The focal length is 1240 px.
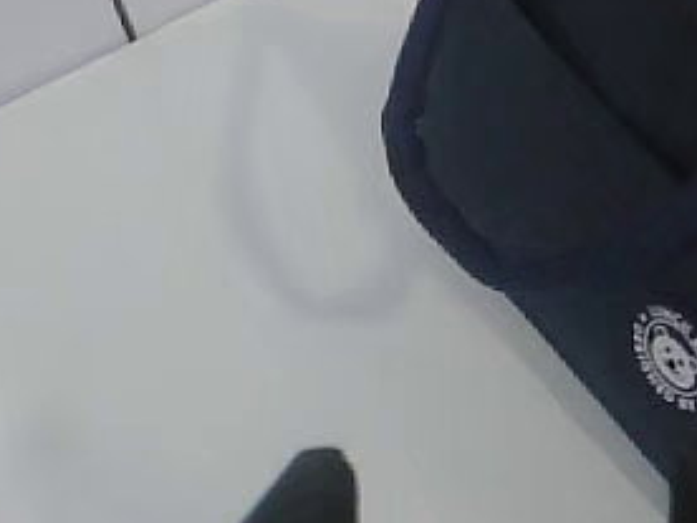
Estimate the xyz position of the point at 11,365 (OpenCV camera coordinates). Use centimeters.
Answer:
(-12.5, 3.8, 48.8)

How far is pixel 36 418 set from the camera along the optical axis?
0.473 metres

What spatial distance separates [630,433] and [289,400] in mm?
127

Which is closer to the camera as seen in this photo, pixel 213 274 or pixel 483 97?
pixel 483 97

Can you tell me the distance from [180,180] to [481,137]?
0.616ft

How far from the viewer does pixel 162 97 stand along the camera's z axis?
22.21 inches

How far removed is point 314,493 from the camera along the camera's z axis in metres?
0.107

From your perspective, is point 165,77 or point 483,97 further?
point 165,77

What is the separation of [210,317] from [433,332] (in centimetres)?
8.7

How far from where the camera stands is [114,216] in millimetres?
526

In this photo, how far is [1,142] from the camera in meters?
0.561

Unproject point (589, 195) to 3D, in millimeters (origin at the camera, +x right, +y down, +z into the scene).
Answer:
(69, -19, 349)

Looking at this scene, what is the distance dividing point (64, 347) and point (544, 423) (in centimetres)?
18.5

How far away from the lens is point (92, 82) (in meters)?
0.576

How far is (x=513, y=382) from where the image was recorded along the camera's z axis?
0.448m

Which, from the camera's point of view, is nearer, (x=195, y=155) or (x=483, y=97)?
(x=483, y=97)

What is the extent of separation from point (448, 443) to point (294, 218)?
0.402 ft

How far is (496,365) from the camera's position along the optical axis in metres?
0.454

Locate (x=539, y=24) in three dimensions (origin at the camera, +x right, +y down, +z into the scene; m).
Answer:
(0.052, -0.066, 0.337)

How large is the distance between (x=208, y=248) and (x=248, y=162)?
46mm

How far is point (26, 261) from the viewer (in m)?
0.518
